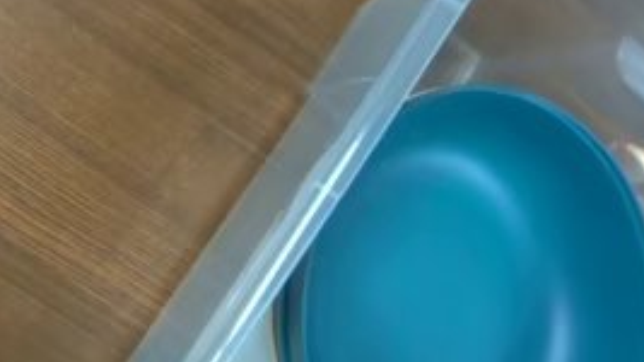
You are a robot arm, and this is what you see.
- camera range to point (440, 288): 41 centimetres
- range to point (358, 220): 39 centimetres
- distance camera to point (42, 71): 35 centimetres
